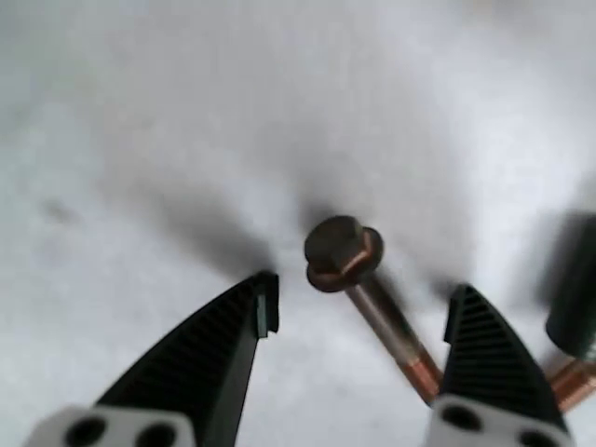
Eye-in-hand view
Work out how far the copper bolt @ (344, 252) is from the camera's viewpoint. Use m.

I'd say 0.113 metres.

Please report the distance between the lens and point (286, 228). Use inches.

Looks like 4.8 inches.

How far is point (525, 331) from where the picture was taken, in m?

I'd say 0.137 metres.

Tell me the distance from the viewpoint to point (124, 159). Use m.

0.115 metres or so.

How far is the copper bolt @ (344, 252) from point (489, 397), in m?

roughly 0.047 metres

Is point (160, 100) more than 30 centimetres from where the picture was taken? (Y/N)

N.

